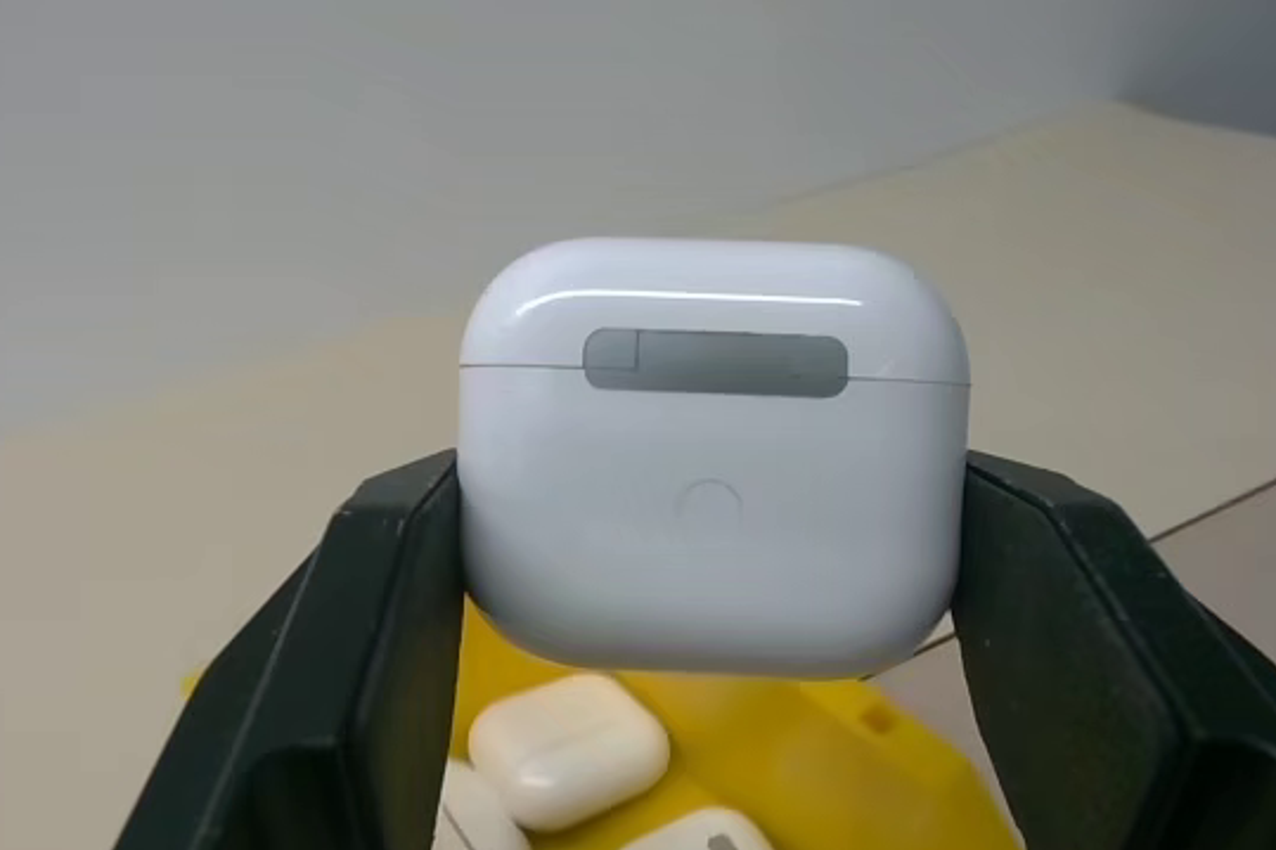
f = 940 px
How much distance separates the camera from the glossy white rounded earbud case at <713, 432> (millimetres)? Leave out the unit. 87
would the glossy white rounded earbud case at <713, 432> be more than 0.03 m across yes
